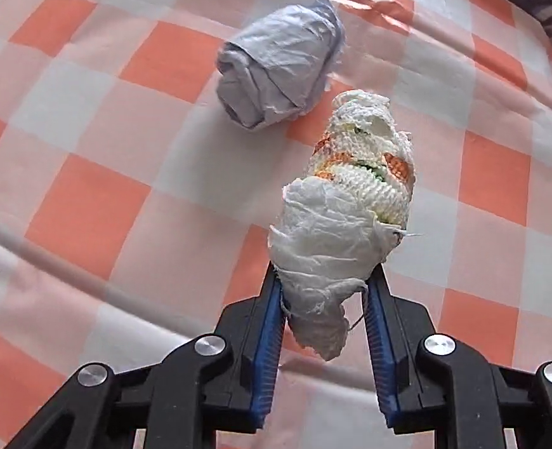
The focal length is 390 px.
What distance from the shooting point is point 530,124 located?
24.0 centimetres

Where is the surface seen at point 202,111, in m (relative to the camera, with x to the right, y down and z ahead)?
(-0.044, -0.065, 0.219)

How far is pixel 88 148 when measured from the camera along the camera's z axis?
0.202 meters

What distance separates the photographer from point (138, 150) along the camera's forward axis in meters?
0.206

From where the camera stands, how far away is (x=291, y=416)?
173 millimetres

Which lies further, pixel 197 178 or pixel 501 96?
pixel 501 96

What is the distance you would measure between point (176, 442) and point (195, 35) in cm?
24.4

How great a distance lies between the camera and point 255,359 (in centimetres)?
8.0

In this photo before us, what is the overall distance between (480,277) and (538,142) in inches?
4.74

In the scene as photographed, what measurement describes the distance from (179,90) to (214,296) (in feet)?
0.401

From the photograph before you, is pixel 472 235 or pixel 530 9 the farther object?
pixel 530 9

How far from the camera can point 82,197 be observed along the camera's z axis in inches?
7.60

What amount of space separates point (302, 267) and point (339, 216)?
1.6 centimetres

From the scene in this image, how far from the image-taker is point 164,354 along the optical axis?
175 millimetres

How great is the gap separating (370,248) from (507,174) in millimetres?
194

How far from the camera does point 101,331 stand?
0.174 meters

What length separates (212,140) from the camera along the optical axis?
214mm

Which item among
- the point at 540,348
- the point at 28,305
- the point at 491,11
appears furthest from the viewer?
the point at 491,11

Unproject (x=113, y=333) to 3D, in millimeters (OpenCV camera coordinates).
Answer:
(-79, 54, 174)

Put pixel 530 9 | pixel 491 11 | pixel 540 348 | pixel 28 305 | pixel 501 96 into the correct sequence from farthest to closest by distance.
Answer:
pixel 530 9 → pixel 491 11 → pixel 501 96 → pixel 540 348 → pixel 28 305

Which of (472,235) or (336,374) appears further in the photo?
(472,235)

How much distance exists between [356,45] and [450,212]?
13.0 cm

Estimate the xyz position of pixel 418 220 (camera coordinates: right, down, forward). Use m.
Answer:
(0.081, -0.001, 0.214)
